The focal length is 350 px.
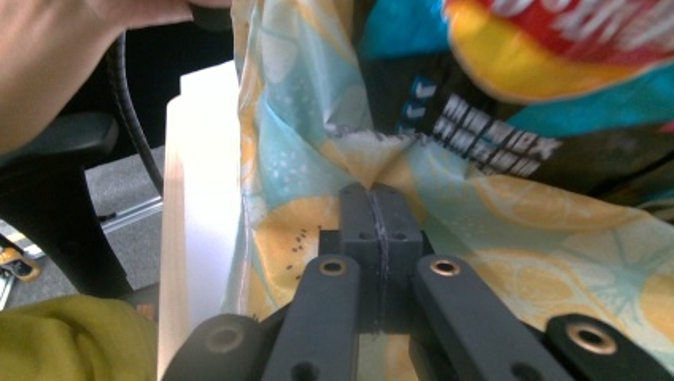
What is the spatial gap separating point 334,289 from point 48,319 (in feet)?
1.210

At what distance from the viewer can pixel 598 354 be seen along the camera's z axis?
0.168ft

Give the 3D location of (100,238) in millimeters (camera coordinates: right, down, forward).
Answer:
(-314, 65, 458)

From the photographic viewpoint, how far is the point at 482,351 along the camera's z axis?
0.050 meters

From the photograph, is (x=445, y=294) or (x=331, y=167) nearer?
(x=445, y=294)

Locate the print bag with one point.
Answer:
(491,238)

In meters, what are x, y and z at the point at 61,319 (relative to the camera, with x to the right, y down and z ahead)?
(-0.260, 0.123, 0.324)

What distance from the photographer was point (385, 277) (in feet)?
0.266

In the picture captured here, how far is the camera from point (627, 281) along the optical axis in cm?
10.8

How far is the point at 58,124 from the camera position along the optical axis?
1.212 ft

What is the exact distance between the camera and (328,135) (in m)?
0.103

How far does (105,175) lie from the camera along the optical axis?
1612 mm

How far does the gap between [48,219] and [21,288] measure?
1.172m

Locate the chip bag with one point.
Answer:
(557, 48)

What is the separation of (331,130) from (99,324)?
1.124 ft

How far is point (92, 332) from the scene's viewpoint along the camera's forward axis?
315 mm

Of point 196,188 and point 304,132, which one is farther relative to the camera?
point 196,188

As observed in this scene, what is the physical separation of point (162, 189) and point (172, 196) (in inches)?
1.19

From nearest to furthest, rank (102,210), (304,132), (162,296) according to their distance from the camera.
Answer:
(304,132), (162,296), (102,210)
